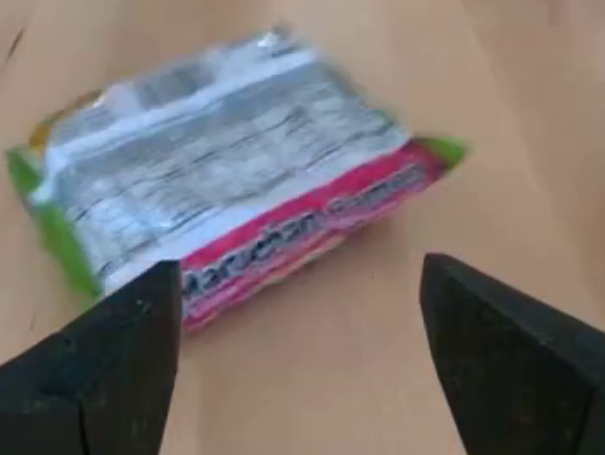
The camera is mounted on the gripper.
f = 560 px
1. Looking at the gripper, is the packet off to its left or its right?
left
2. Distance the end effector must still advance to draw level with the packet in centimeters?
approx. 8.8 centimeters
